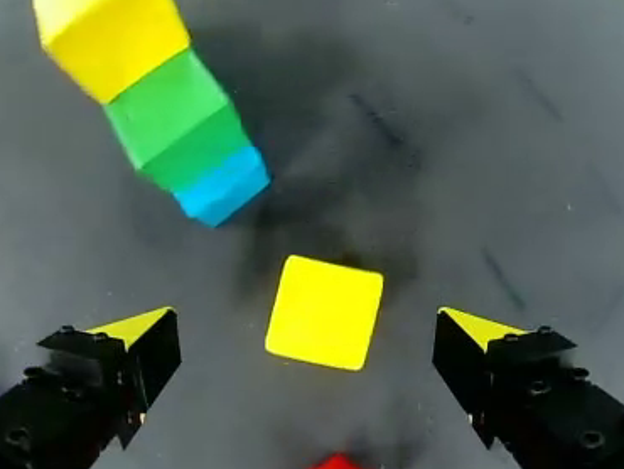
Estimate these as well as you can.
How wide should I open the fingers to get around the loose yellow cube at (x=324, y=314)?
1.2 inches
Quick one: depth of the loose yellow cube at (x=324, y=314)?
3.9 inches
